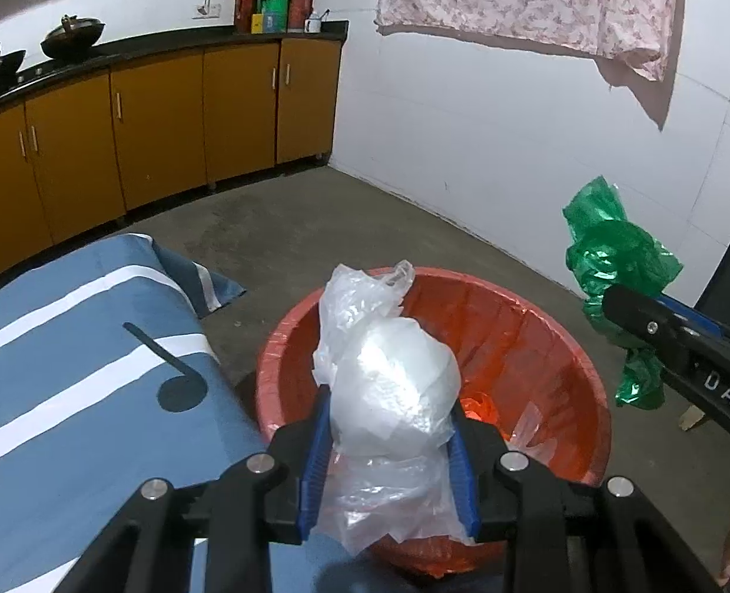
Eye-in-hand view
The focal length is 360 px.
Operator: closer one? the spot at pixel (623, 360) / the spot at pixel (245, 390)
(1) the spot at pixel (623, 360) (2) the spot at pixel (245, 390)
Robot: (2) the spot at pixel (245, 390)
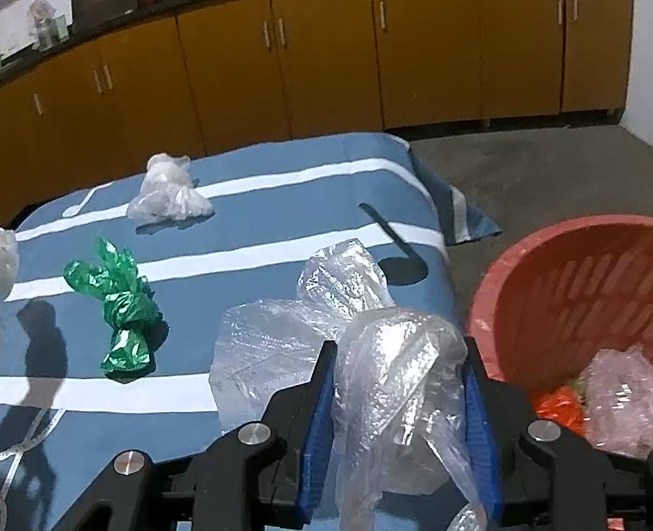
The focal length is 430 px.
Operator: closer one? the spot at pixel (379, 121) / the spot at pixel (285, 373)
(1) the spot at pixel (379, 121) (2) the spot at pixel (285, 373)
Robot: (2) the spot at pixel (285, 373)
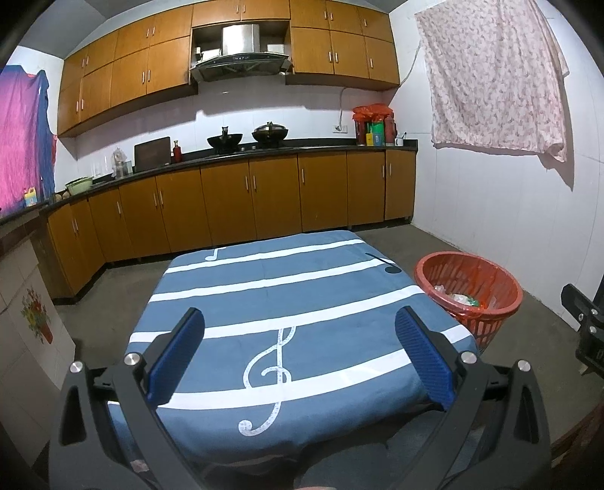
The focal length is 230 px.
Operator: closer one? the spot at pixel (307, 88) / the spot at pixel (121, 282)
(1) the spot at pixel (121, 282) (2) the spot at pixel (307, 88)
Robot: (1) the spot at pixel (121, 282)
